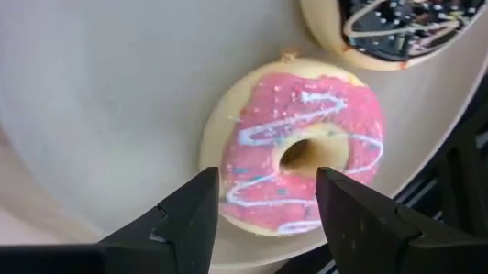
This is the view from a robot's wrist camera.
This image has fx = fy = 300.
gap fingertips the chocolate donut at (413, 5) ... 8 centimeters
fingertip advance needed to reach the pink-iced donut at (303, 152) ... 3 centimeters
lateral correction for the plate at (92, 88) ... left
left or right from the fingertips to the pink-iced donut at (303, 152) ... right
the plate at (92, 88) vertical alignment error from the tool axis, hand camera ... up 3 centimeters
